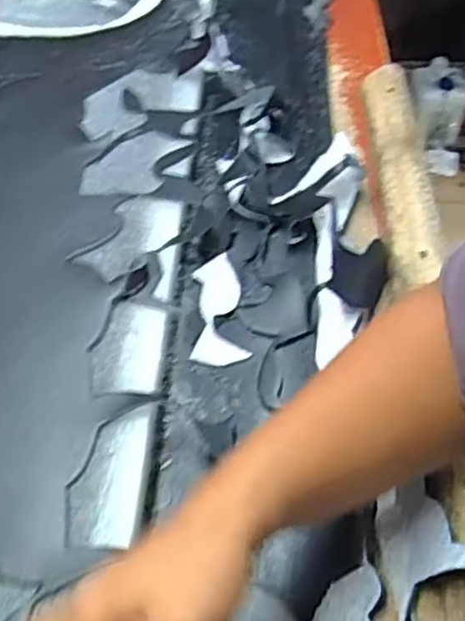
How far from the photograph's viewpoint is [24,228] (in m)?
0.576

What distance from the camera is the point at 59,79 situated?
2.367 feet

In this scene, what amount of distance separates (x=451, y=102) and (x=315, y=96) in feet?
5.302

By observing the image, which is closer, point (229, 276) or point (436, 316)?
point (436, 316)

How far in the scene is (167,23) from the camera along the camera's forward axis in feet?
2.515

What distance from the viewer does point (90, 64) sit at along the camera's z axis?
0.741 metres

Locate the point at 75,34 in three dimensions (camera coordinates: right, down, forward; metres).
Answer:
(-0.187, -0.328, 0.784)

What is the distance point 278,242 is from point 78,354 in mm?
216

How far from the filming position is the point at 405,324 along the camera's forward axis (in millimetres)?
382

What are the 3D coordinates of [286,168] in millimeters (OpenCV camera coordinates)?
(54, -145, 674)

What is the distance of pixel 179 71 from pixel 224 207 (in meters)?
0.199

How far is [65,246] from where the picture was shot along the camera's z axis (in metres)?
0.560

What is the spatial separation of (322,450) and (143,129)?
439 millimetres

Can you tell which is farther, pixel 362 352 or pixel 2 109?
pixel 2 109

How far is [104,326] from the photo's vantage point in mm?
510

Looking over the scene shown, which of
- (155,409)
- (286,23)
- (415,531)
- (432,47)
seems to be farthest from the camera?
(432,47)

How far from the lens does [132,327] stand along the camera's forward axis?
0.511 meters

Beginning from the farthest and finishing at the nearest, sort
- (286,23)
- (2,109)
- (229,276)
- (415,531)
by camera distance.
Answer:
(286,23), (2,109), (229,276), (415,531)

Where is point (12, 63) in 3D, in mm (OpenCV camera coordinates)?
(-249, -280, 745)

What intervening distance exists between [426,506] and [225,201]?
1.102 ft

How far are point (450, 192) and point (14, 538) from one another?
79.41 inches

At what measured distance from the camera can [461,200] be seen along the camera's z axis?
7.051 ft
